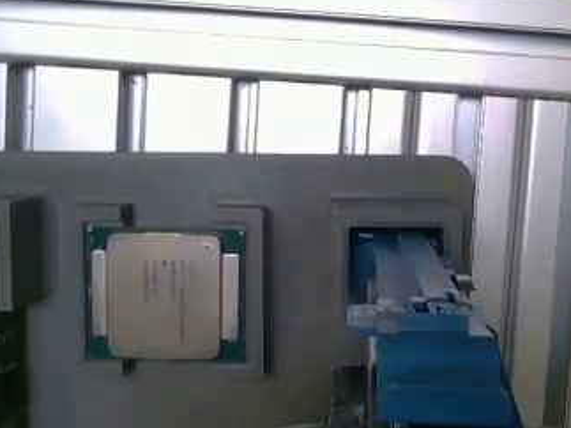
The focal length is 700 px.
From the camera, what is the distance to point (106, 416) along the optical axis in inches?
10.04

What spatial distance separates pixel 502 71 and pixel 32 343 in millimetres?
190

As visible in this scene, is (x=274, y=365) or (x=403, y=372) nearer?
(x=403, y=372)

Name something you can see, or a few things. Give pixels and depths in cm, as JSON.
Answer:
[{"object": "blue rail", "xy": [446, 423], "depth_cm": 10.4}]

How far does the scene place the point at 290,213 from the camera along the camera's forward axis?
24.3cm

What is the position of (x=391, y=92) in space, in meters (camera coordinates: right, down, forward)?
(0.037, -0.043, 0.243)

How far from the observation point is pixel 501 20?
0.779 ft

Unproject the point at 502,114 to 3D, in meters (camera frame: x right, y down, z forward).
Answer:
(0.077, -0.035, 0.241)

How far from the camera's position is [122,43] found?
0.816ft

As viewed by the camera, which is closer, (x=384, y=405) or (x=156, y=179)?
(x=384, y=405)

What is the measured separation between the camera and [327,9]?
0.796ft

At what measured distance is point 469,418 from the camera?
104 millimetres

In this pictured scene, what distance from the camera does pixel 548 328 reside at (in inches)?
9.64

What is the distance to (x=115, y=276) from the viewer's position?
0.236 meters

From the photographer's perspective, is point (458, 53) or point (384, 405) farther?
point (458, 53)

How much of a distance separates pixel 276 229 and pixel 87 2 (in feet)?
0.340

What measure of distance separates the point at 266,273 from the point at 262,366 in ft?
0.104

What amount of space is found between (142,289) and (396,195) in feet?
0.294
